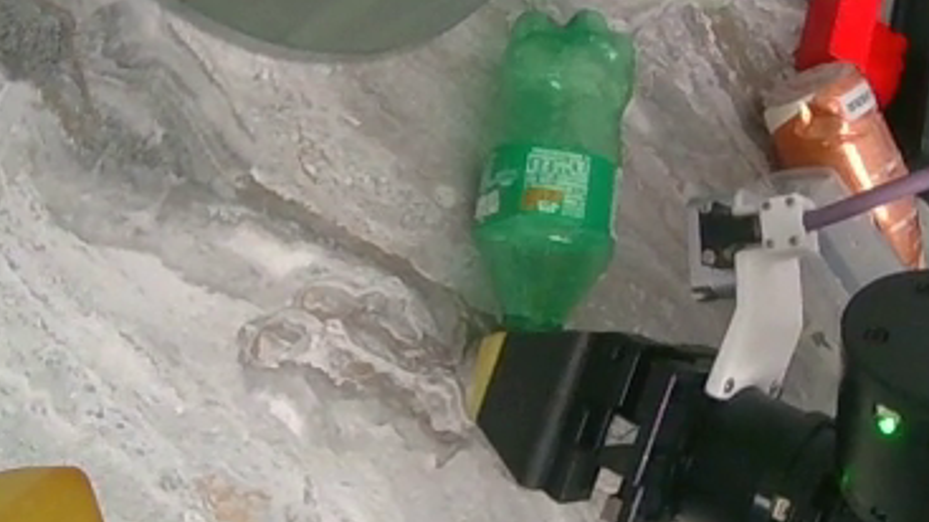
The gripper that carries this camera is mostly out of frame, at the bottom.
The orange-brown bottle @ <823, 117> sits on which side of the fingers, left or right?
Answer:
right
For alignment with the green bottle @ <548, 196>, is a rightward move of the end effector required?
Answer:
no
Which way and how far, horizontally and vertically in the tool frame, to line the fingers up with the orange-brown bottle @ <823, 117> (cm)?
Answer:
right 11.7 cm / down 13.1 cm
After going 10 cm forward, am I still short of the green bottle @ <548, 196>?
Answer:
yes
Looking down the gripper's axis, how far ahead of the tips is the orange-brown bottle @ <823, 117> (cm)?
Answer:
approximately 39.1 cm
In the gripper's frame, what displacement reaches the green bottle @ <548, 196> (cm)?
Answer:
left 1.8 cm / down 12.3 cm / forward 29.1 cm
